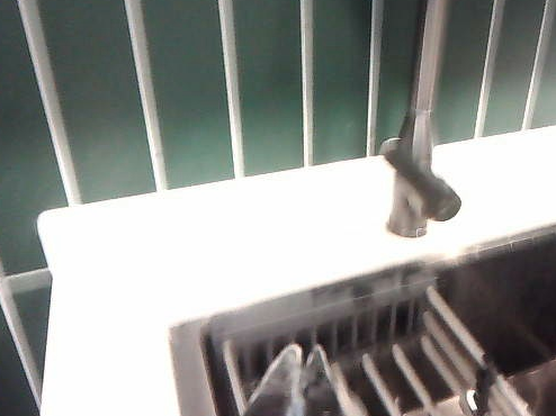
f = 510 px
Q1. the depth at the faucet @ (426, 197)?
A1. Approximately 47.0cm

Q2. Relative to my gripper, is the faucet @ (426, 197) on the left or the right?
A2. Right

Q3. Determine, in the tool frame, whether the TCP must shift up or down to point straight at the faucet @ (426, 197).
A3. Down

